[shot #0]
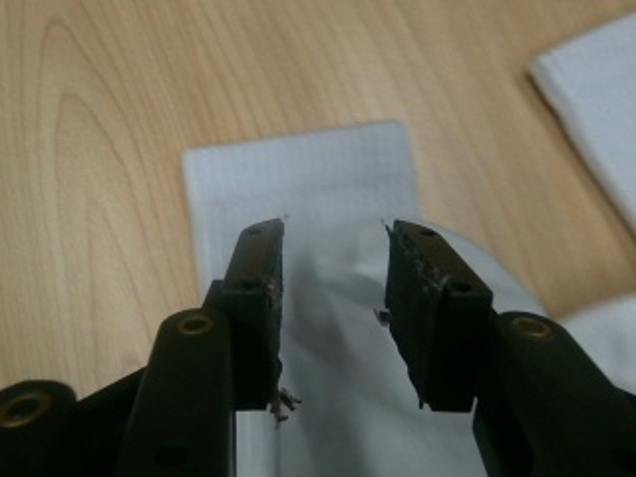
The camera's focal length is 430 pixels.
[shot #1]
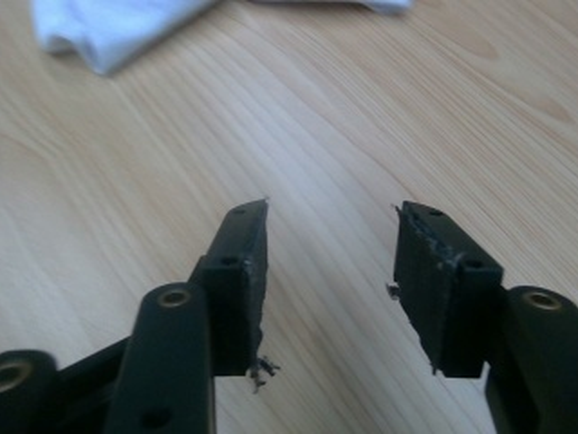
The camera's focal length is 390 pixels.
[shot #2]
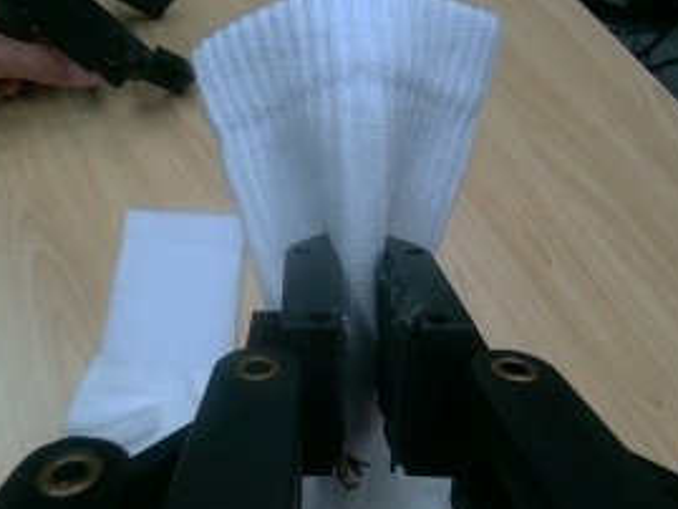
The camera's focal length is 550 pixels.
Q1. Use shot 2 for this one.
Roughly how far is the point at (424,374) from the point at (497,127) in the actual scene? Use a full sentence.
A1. A string stretched from the point at (424,374) to the point at (497,127) would measure 36.4 cm.

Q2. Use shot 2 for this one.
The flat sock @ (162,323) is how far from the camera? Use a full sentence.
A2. The estimated depth of the flat sock @ (162,323) from the camera is 29.5 cm.

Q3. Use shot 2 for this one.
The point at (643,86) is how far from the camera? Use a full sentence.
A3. By my estimate, the point at (643,86) is 45.8 cm from the camera.

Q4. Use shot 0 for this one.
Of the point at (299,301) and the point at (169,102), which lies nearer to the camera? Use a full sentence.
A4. For the point at (299,301) versus the point at (169,102), closer to the camera is the point at (299,301).

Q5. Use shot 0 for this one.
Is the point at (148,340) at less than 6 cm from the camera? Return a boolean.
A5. False

